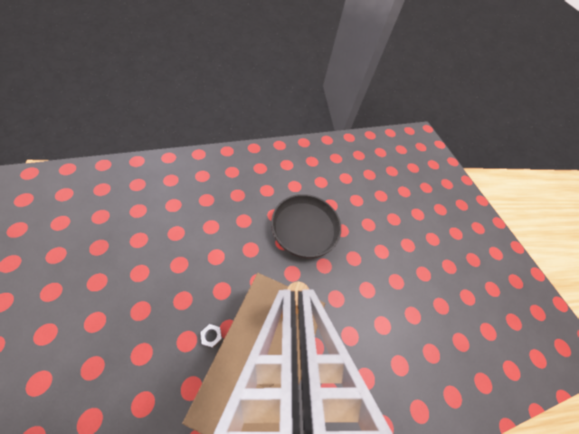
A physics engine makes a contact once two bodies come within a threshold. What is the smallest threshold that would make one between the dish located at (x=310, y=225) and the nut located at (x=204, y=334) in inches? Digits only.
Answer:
3.0
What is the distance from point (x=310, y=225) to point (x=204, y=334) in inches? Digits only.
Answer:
4.8
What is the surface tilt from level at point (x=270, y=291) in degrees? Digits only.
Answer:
0
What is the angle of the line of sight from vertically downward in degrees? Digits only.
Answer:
32
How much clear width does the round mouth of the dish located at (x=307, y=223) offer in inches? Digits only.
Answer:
2.4
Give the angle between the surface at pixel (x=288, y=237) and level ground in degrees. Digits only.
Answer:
0
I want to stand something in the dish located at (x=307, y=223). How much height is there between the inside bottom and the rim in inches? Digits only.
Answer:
0.3
